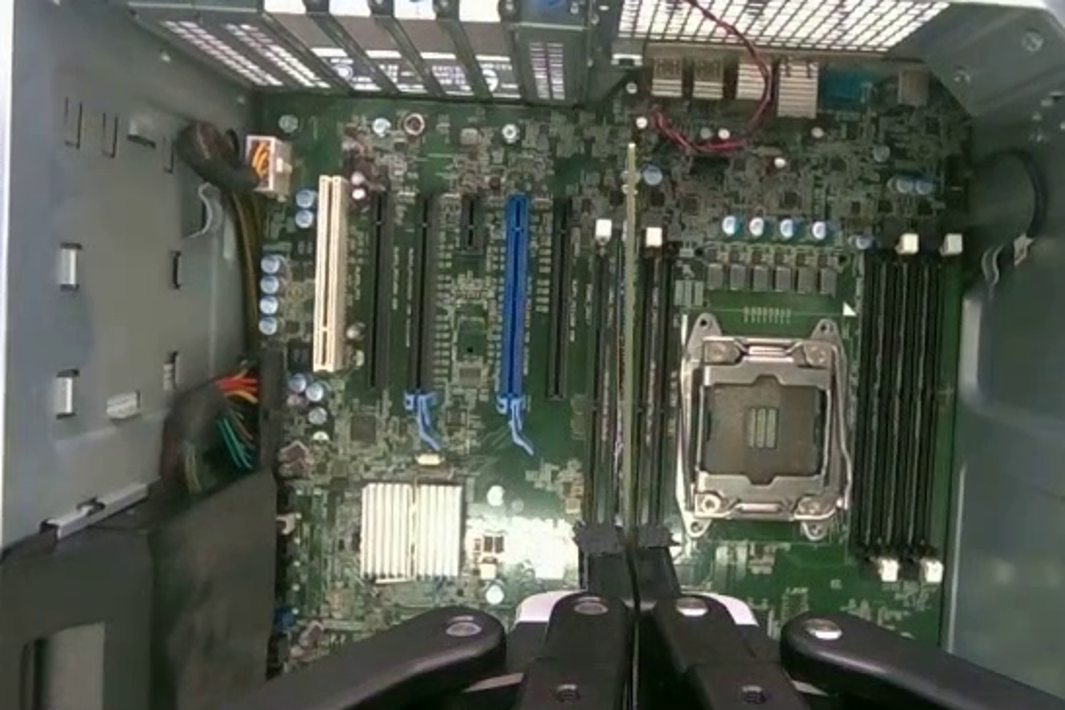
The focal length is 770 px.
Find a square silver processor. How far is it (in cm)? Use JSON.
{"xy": [764, 434], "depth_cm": 35.3}
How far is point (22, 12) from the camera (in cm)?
20.3
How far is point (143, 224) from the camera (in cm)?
26.6
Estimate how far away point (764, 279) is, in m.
0.347
